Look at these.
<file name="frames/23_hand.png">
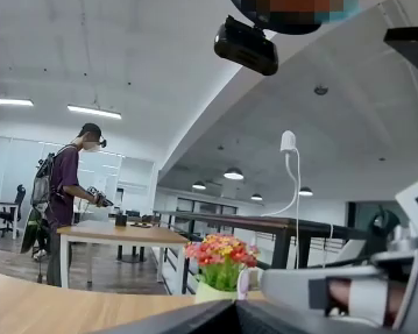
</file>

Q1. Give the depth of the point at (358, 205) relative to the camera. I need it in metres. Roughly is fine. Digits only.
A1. 4.8

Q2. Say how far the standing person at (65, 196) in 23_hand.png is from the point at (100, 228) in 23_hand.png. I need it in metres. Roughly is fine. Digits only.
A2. 0.4

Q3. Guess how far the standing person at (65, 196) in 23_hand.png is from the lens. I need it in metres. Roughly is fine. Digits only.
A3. 1.3

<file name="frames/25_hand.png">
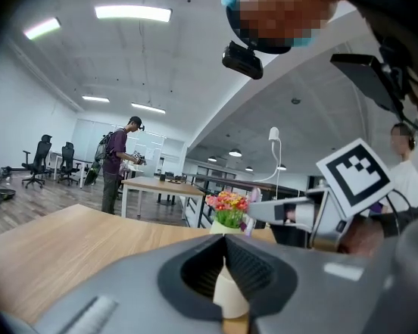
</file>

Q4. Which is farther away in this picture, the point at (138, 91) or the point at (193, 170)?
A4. point at (193, 170)

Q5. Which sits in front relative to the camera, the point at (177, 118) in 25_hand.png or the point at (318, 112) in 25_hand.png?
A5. point at (318, 112) in 25_hand.png

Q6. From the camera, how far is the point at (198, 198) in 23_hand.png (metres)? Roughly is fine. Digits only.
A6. 6.4

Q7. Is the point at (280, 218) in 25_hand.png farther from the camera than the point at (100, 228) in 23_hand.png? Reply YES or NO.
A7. NO

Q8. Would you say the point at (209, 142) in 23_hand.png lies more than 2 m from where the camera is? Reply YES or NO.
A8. YES

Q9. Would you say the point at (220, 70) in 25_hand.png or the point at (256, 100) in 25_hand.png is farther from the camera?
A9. point at (256, 100) in 25_hand.png

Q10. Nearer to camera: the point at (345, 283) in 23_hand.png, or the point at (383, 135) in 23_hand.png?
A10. point at (345, 283) in 23_hand.png

